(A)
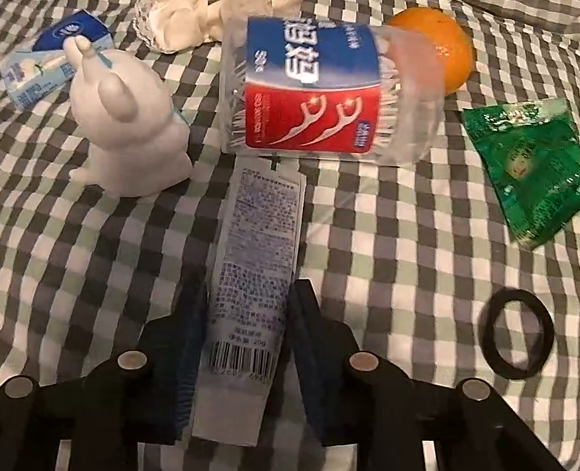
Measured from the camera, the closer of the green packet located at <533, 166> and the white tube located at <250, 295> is the white tube.
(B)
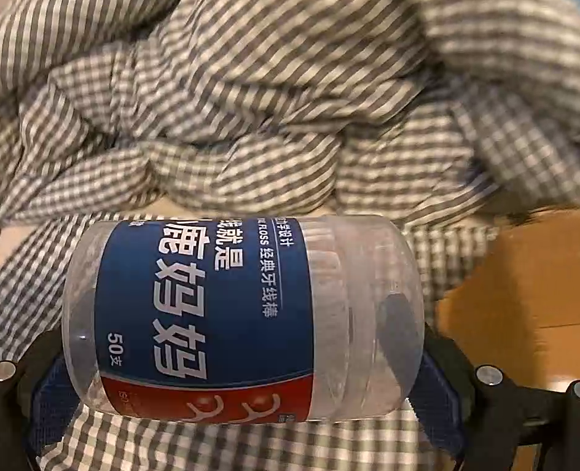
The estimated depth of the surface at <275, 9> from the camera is 33 cm.
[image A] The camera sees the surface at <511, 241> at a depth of 16 cm.
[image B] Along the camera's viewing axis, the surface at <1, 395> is 6 cm out.
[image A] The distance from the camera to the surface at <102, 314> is 13 cm.
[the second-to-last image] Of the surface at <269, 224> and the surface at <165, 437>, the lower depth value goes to the surface at <165, 437>.
